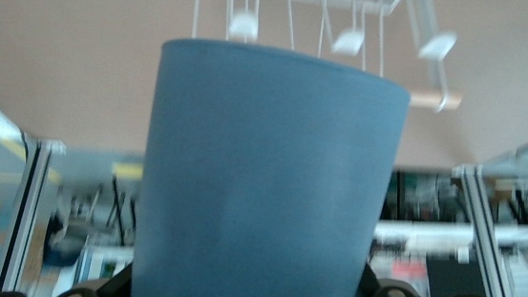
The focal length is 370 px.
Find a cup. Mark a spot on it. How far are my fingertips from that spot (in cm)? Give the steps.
Where the fingertips would meet: at (252, 264), depth ≈ 16.4 cm
Cup: at (259, 198), depth ≈ 9.2 cm
Forward = object depth − fingertip depth = 9.2 − 16.4 = -7.2 cm
Right of the fingertips ≈ 0.6 cm
Down from the fingertips ≈ -4.4 cm
Straight-line distance = √(forward² + right² + down²) = √((-7.2)² + 0.6² + (-4.4)²) = 8.5 cm
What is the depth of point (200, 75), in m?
0.092
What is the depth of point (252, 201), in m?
0.092
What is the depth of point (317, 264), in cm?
10.2
